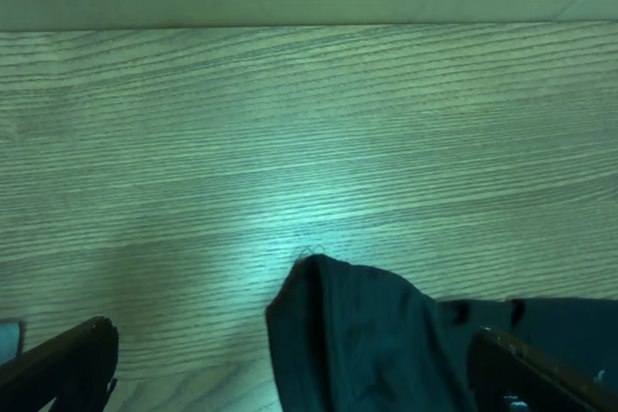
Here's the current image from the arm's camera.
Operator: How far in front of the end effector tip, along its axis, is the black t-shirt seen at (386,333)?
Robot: 4.4 inches
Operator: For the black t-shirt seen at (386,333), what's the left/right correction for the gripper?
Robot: right by 2.4 inches
